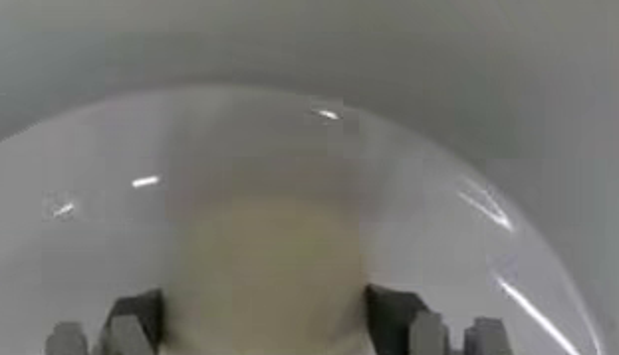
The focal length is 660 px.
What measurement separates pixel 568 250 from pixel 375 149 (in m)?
0.09

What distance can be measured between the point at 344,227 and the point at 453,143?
0.187 ft

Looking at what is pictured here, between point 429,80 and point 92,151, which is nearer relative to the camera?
point 92,151

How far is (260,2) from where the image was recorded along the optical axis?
240mm

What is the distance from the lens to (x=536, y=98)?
0.875 ft

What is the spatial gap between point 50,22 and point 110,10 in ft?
0.07

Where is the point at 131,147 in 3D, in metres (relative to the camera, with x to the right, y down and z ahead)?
(-0.061, -0.010, 0.220)

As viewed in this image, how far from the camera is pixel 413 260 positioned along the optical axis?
0.811 ft

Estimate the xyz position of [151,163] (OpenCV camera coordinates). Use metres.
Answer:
(-0.055, -0.005, 0.221)

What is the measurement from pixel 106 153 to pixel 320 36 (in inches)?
3.56

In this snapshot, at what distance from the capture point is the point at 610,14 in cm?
27.5

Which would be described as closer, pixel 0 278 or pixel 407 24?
pixel 0 278

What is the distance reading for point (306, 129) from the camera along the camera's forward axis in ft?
0.76

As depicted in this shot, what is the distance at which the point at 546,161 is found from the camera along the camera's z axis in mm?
268

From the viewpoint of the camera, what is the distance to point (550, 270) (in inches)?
10.34

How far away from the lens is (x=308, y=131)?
9.18 inches

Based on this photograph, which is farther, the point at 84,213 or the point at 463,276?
the point at 463,276

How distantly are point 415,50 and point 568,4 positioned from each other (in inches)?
2.66

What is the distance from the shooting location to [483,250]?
25.5 cm

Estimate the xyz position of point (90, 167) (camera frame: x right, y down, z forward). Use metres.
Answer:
(-0.075, -0.003, 0.217)

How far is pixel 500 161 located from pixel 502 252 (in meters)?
0.04
